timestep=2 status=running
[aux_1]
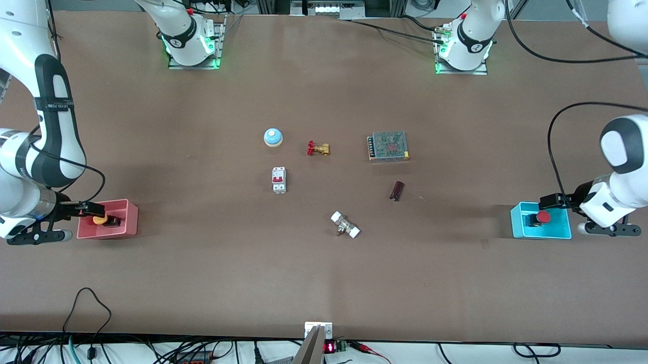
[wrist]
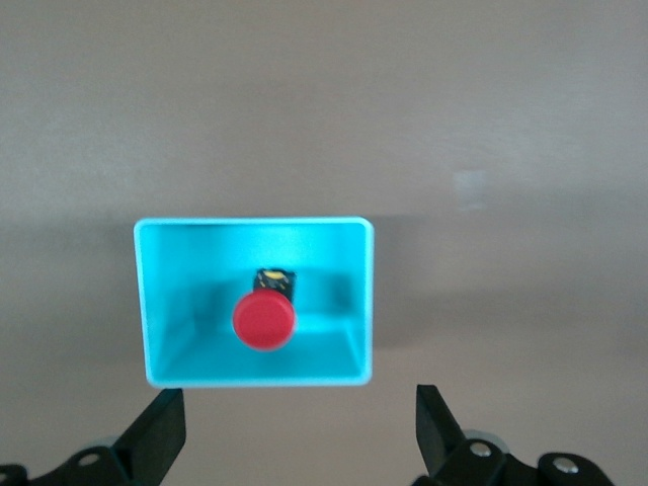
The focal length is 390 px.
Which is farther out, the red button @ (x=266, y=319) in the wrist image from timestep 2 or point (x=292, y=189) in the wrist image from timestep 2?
Point (x=292, y=189) in the wrist image from timestep 2 lies farther out.
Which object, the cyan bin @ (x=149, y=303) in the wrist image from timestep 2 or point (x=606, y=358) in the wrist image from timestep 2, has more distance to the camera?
The more distant is point (x=606, y=358) in the wrist image from timestep 2.
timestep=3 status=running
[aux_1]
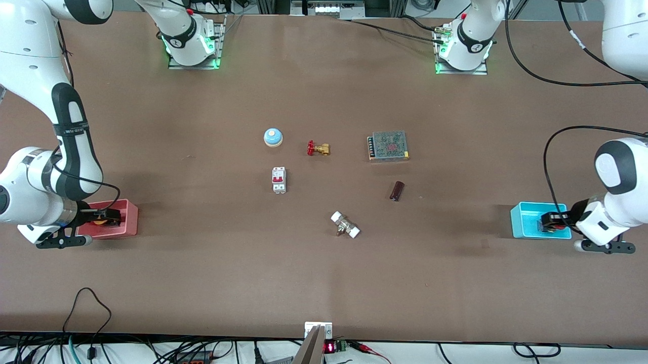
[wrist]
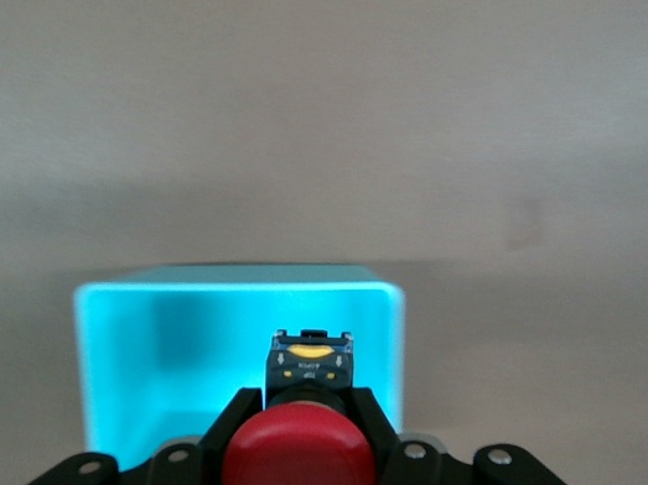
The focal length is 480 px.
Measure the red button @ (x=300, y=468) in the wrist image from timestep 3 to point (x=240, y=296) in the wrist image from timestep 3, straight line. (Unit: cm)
About 17 centimeters apart.
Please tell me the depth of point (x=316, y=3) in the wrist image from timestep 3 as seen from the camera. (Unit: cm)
About 26 centimeters.
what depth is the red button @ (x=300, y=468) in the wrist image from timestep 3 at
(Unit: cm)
It's roughly 12 centimeters from the lens.
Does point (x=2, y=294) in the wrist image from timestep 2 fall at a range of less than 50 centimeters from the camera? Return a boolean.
true
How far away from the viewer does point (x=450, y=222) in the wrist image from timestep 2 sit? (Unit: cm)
31 centimeters, roughly.
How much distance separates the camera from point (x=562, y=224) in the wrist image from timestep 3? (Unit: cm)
Depth: 28 centimeters.
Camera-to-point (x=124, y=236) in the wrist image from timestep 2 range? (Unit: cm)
30 centimeters.
